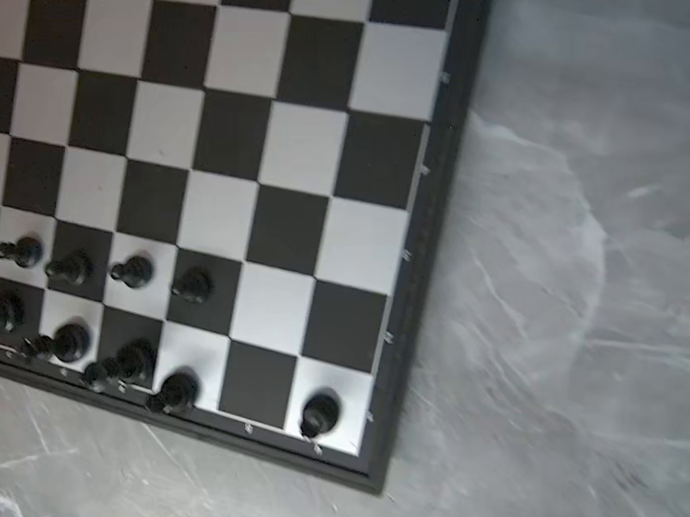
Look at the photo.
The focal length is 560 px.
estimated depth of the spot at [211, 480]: 28.7 cm
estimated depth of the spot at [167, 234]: 27.5 cm
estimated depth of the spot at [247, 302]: 26.7 cm
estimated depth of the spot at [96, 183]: 28.2 cm
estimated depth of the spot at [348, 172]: 26.4 cm
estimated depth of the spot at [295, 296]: 26.4 cm
